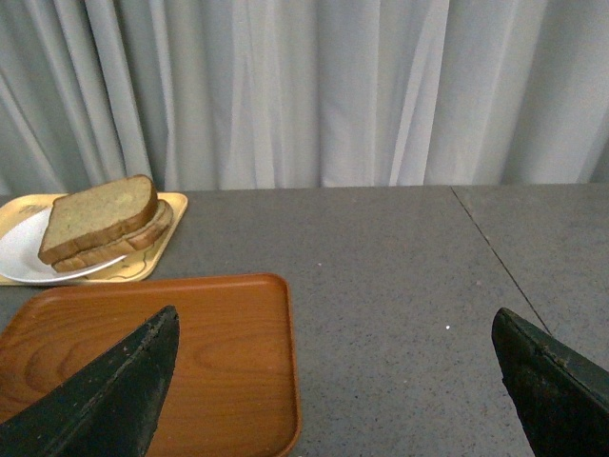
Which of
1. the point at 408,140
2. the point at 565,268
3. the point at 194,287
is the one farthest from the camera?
the point at 408,140

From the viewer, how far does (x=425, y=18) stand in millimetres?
505

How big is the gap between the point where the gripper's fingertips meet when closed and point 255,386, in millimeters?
283

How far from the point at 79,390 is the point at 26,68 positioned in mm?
703

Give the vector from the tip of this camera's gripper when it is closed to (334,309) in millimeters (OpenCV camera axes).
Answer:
(26, 65, 333)

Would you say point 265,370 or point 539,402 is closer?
point 539,402

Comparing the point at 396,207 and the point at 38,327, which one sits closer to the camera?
the point at 38,327

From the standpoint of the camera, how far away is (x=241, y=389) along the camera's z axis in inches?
13.69

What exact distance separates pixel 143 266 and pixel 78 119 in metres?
0.289

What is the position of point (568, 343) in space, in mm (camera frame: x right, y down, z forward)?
(276, 115, 392)

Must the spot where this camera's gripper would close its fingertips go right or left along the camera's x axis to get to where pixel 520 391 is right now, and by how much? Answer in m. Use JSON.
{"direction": "right", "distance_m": 0.042}

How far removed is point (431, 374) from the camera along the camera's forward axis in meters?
0.362

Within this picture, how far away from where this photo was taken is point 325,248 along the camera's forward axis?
0.534 meters

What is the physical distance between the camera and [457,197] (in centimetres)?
66.1

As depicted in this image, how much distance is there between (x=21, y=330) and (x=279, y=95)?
1.512ft

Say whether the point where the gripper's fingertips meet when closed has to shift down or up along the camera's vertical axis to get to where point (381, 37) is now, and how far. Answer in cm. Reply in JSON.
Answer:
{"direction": "up", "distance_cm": 29.7}

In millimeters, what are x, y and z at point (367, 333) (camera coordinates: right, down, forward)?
(67, 108, 405)

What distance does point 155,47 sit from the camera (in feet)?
1.805

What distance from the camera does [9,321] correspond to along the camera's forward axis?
42.5 cm

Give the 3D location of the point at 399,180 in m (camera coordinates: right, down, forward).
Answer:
(0.169, -0.094, 0.678)

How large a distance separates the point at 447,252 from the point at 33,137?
0.686 metres

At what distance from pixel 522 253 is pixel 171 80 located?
57.3 cm

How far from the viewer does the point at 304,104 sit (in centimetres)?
62.0

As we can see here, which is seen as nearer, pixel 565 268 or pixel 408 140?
pixel 565 268

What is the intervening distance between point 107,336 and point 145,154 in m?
0.355

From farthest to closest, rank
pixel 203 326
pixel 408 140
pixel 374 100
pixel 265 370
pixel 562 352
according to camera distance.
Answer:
pixel 408 140 > pixel 374 100 > pixel 203 326 > pixel 265 370 > pixel 562 352

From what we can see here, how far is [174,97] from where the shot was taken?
59.6cm
